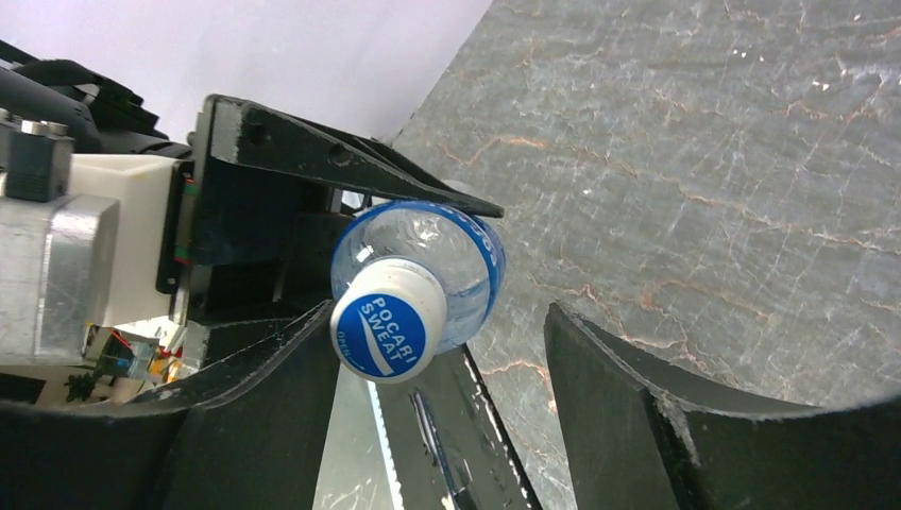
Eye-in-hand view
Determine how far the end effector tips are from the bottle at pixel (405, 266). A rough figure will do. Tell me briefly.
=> The gap from the gripper tips to the bottle at pixel (405, 266) is around 1 in.
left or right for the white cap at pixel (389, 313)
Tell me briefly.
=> For alignment with the white cap at pixel (389, 313), the direction of travel is left.
